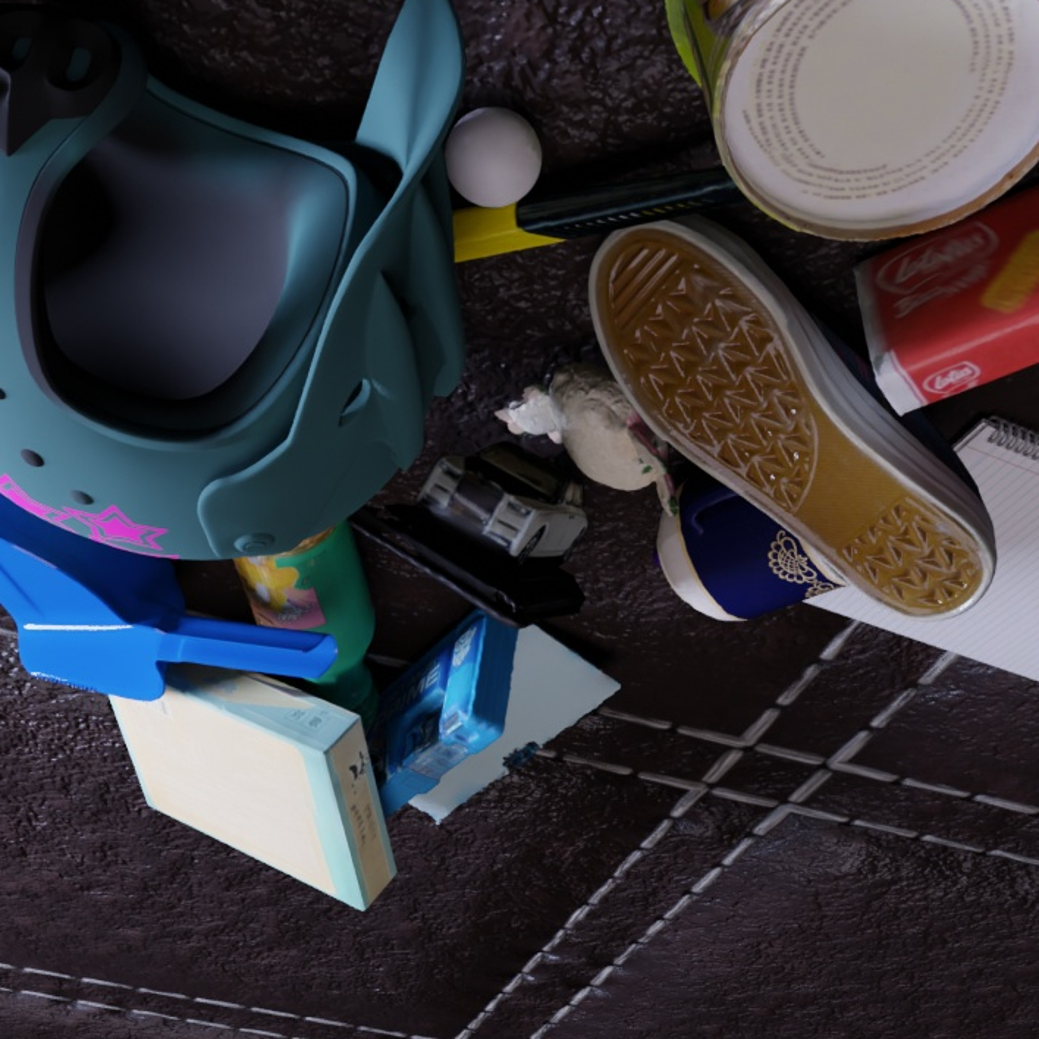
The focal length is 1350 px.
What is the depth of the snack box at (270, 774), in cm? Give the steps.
Edge pixels: (110, 701), (390, 841)
Actual size parallel to the image plane ~ 19.8 cm
Apparent size = sqrt((390 - 110)**2 + (841 - 701)**2) = 313 px
Depth = focal length * actual size / apparent size = 1350 * 19.8 / 313 = 85.4 cm
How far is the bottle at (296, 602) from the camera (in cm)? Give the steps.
Edge pixels: (305, 540), (368, 725)
Actual size parallel to the image plane ~ 11.5 cm
Apparent size = sqrt((368 - 305)**2 + (725 - 540)**2) = 195 px
Depth = focal length * actual size / apparent size = 1350 * 11.5 / 195 = 79.6 cm
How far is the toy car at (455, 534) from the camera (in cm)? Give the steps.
Edge pixels: (392, 503), (569, 615)
Actual size parallel to the image plane ~ 10.4 cm
Apparent size = sqrt((569 - 392)**2 + (615 - 503)**2) = 209 px
Depth = focal length * actual size / apparent size = 1350 * 10.4 / 209 = 67.2 cm
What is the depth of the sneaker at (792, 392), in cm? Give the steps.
Edge pixels: (609, 235), (959, 613)
Actual size parallel to the image plane ~ 23.8 cm
Apparent size = sqrt((959 - 609)**2 + (613 - 235)**2) = 515 px
Depth = focal length * actual size / apparent size = 1350 * 23.8 / 515 = 62.4 cm
